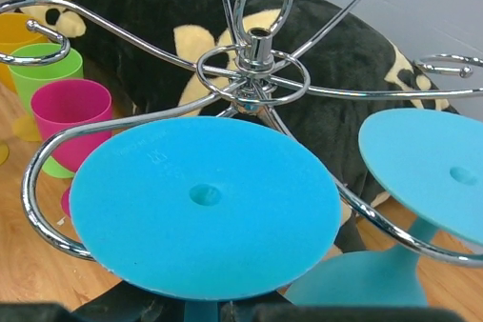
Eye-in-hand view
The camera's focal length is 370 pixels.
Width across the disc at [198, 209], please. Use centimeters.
7.2cm, roughly.
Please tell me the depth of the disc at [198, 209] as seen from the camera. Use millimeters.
The disc at [198, 209] sits about 101mm away.
